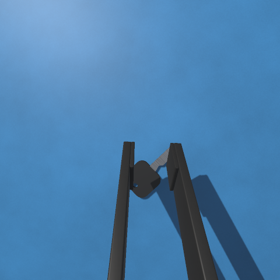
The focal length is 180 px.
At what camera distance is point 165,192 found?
14.8 cm

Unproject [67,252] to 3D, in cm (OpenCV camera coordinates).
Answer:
(-6.6, 10.3, 16.3)

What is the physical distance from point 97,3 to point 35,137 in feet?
0.403

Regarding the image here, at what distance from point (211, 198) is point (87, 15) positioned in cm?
18.0

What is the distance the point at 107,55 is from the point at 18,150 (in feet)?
0.380

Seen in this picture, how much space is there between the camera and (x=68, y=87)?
0.152m

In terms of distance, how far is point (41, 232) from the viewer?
6.48 inches

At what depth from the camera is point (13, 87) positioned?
0.516ft

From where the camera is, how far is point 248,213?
14.2 cm

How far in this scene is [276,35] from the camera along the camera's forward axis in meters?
0.130

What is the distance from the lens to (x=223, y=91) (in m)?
0.137

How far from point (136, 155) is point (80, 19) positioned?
0.121 metres

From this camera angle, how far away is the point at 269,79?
13.3 centimetres

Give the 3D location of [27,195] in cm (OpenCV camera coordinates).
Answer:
(-10.3, 5.0, 16.4)

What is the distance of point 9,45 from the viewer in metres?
0.155

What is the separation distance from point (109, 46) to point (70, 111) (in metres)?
0.063

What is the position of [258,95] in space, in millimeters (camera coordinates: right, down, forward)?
(90, -34, 135)
